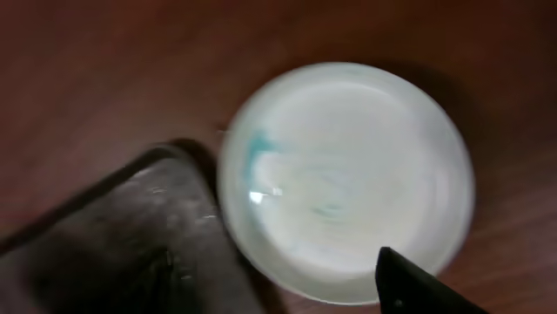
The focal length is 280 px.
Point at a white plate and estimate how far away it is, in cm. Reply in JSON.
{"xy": [346, 181], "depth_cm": 23.8}
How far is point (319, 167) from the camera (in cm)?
24.4
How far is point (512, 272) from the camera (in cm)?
20.5
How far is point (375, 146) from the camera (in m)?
0.230
